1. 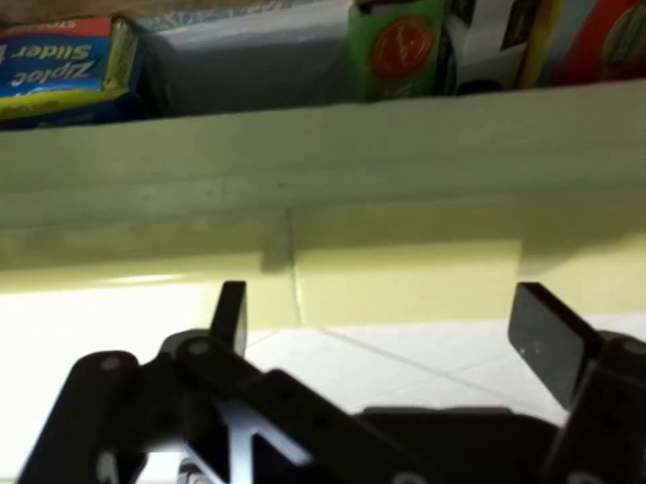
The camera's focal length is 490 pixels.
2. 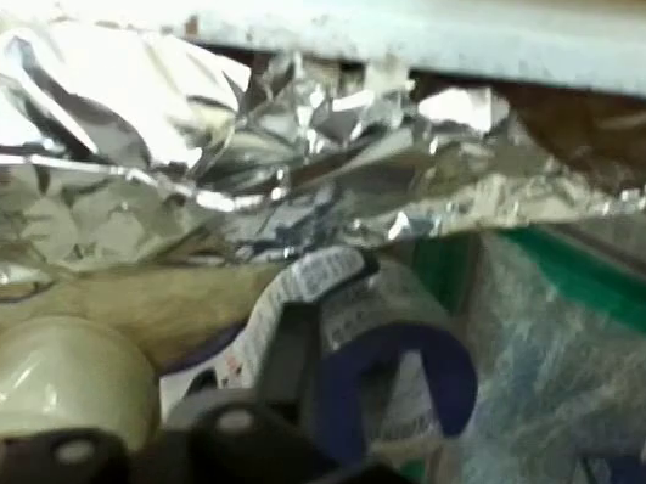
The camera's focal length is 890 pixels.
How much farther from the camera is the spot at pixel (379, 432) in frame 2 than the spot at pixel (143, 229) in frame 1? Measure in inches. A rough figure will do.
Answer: 3
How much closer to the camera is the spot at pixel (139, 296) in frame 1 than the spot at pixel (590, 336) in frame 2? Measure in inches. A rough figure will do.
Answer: 5
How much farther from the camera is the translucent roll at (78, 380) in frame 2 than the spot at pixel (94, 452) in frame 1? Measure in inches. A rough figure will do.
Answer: 8
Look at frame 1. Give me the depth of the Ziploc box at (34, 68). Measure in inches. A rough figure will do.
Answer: 11
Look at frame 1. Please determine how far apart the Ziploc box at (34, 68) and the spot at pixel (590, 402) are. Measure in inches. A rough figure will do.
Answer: 12
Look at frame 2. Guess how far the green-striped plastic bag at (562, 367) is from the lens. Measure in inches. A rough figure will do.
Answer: 13
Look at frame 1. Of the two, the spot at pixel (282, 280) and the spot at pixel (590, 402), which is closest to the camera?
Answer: spot at pixel (590, 402)
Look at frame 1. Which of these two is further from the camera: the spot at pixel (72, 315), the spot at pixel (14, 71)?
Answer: spot at pixel (14, 71)
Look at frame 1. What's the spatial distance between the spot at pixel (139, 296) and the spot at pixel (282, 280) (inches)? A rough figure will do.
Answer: 2
